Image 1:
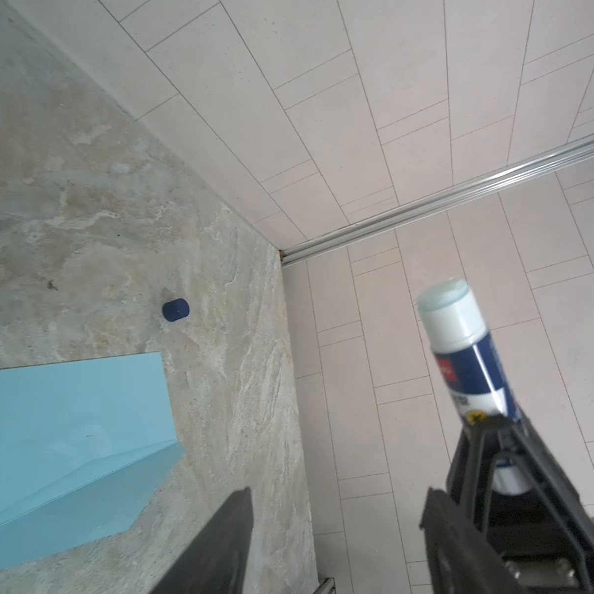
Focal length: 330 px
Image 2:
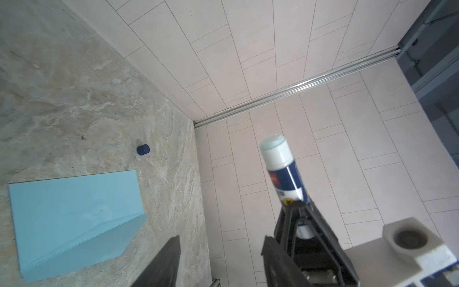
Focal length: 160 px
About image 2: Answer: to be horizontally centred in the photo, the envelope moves right.
